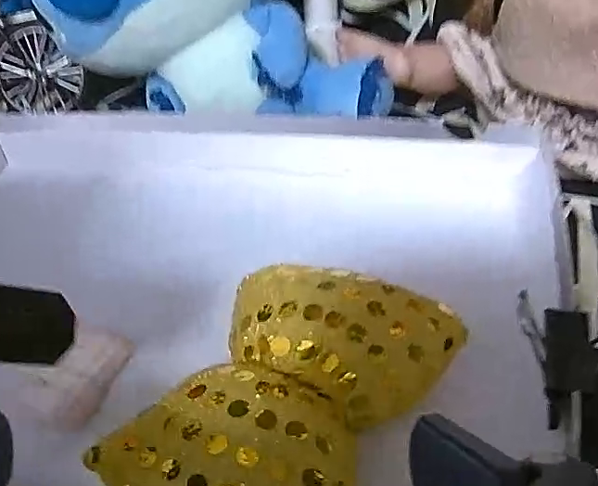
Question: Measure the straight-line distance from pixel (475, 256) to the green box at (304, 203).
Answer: The camera can't see the green box from here.

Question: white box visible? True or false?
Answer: true

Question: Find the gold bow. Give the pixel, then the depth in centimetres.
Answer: (273, 422), 18.6cm

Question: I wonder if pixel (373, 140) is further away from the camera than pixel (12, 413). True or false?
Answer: true

